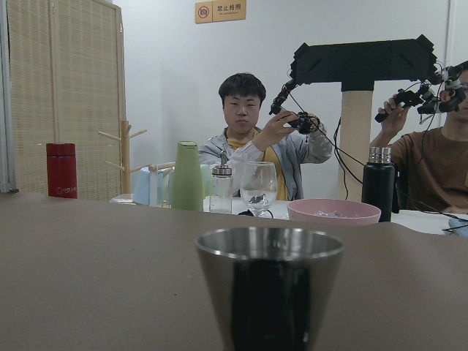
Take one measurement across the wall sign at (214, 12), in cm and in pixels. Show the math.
True span ≈ 39.7 cm
Edge pixels: (194, 12), (246, 12)
Apparent span = 246 − 194 = 52 px
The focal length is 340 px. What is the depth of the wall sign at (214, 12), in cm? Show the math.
Distance from the camera = focal length × true span ÷ apparent span = 340 × 39.7 ÷ 52 = 259.6 cm
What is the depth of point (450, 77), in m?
1.060
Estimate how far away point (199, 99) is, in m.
2.627
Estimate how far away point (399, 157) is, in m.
1.559
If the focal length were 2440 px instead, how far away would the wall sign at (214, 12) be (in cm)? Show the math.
Distance from the camera = focal length × true span ÷ apparent span = 2440 × 39.7 ÷ 52 = 1862.8 cm
